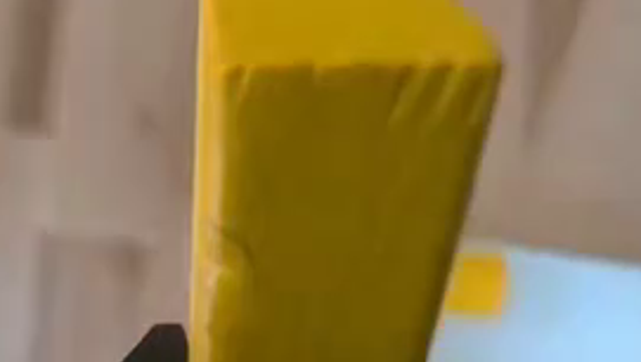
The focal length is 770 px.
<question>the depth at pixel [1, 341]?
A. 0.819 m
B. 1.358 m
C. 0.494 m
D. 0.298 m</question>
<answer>D. 0.298 m</answer>
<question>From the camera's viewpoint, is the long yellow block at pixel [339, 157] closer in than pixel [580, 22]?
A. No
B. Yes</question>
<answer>B. Yes</answer>
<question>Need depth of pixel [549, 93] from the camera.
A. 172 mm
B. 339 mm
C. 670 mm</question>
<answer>B. 339 mm</answer>
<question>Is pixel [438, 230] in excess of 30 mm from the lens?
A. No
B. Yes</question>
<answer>B. Yes</answer>
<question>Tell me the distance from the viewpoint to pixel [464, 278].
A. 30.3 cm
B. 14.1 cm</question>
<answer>A. 30.3 cm</answer>
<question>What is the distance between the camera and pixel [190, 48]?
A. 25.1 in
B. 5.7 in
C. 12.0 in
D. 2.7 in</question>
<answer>C. 12.0 in</answer>
